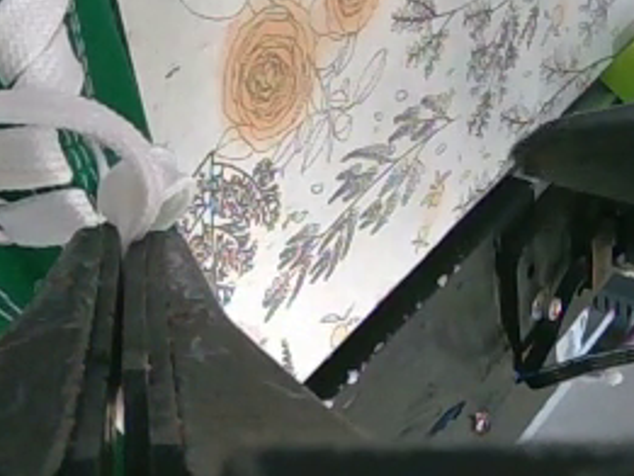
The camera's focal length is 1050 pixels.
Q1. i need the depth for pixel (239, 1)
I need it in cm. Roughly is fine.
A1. I'd estimate 27 centimeters.

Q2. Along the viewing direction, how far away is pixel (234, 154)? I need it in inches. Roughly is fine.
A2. I'd estimate 11 inches.

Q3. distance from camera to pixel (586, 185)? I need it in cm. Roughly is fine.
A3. About 20 centimeters from the camera.

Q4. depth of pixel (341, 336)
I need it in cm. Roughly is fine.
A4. Around 36 centimeters.

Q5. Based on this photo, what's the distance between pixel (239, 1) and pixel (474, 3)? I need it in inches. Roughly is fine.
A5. approx 5 inches

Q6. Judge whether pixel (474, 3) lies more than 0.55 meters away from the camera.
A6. no

